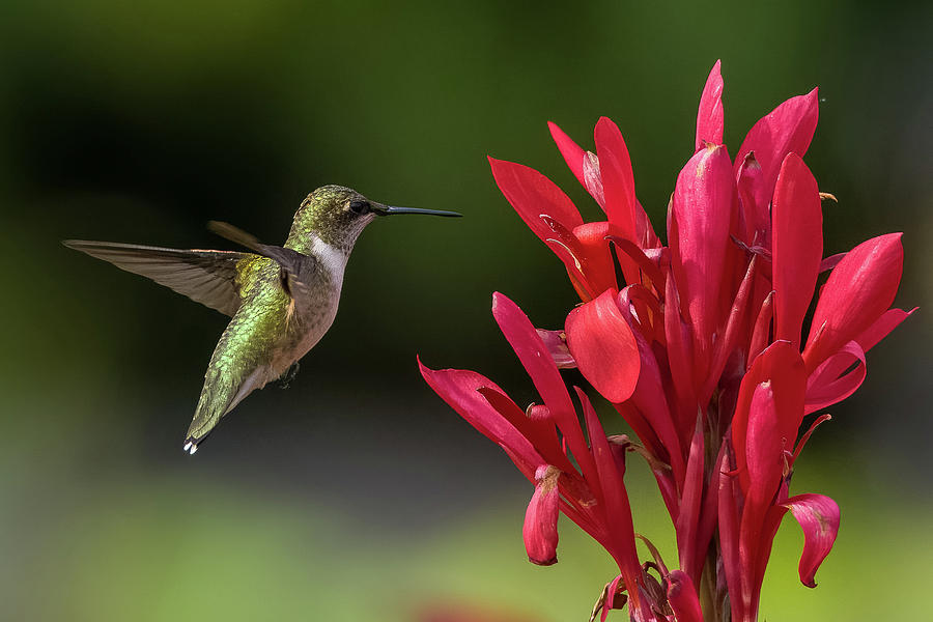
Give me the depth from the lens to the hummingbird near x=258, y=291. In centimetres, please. About 30.6 cm.
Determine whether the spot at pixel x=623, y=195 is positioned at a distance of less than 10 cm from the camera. No
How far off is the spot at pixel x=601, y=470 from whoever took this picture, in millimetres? The spot at pixel x=601, y=470 sits about 184 mm away.
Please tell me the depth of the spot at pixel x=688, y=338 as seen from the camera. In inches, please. Depth: 7.2 in.
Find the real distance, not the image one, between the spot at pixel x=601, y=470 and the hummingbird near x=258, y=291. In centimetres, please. It's about 14.0 cm.
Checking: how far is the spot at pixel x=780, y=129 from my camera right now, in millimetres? I'd say 188 mm.
